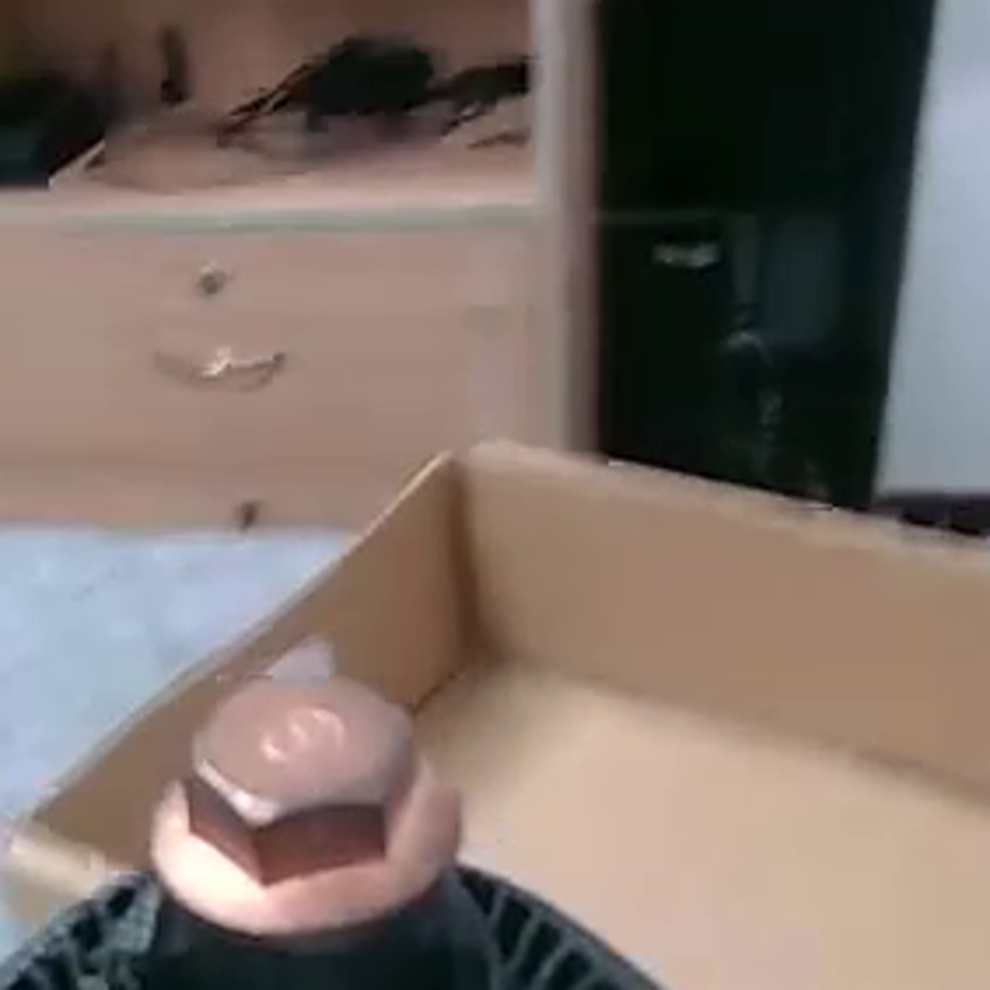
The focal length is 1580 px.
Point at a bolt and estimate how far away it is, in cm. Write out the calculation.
Position in the image: (306, 764)
Endpoints: (187, 781), (411, 781)
Size in the image = 411 − 187 = 224 px
Real size ≈ 1.6 cm
Depth = focal length × real size ÷ size in the image = 1580 × 1.6 ÷ 224 = 11.3 cm
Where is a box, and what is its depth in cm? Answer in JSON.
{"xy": [827, 760], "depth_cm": 38.8}
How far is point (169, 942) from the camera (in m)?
0.119
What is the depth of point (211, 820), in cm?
11.6
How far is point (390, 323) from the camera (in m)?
1.204
